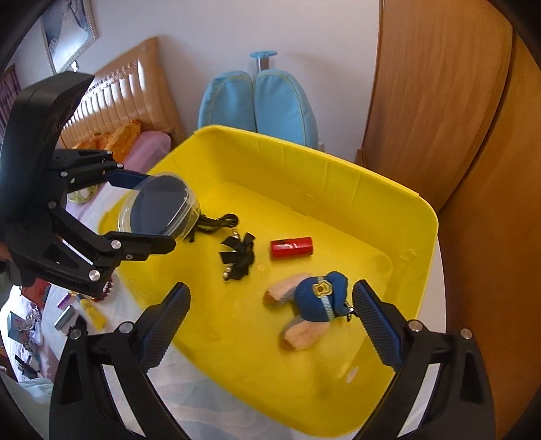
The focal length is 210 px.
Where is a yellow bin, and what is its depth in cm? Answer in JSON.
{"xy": [372, 229], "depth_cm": 25.3}
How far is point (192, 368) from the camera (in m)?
0.203
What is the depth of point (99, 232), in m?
0.183
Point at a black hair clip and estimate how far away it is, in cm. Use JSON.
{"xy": [241, 257], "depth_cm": 25.3}
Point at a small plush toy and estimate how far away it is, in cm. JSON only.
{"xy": [318, 297], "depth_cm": 19.6}
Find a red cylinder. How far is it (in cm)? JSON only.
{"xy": [288, 248], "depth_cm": 25.9}
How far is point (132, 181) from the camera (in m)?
0.164
